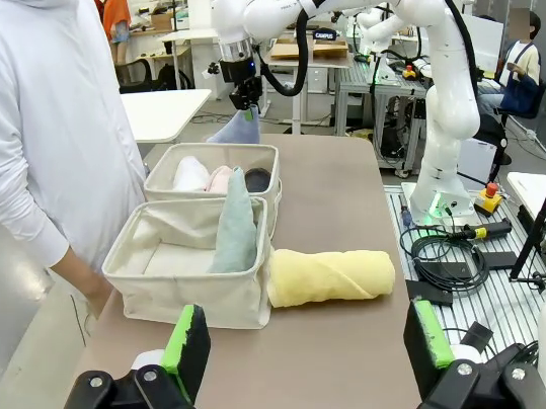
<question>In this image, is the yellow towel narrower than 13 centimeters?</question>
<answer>Yes.</answer>
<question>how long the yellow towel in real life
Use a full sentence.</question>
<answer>The estimated length of the yellow towel is 22.1 centimeters.</answer>
